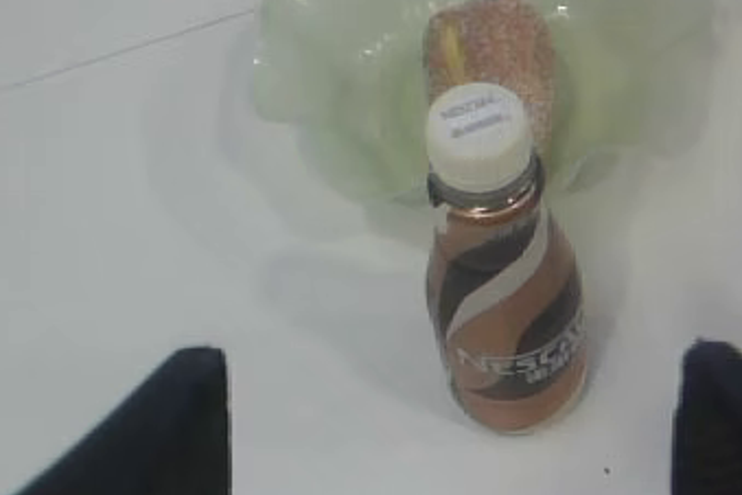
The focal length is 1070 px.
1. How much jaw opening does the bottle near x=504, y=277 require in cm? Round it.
approx. 5 cm
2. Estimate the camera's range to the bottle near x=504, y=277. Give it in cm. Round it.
approx. 35 cm
